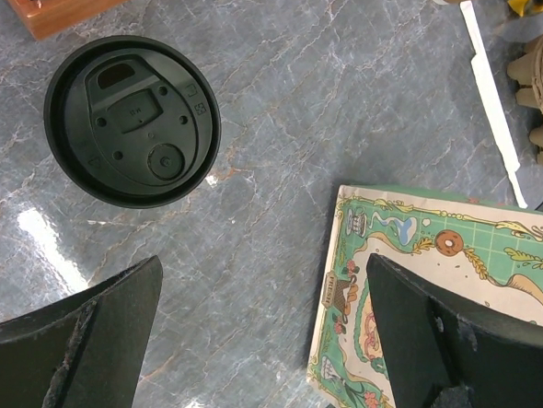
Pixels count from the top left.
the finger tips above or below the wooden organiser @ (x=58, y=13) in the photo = below
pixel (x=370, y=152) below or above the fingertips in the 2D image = above
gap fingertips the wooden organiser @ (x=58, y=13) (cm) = 19.4
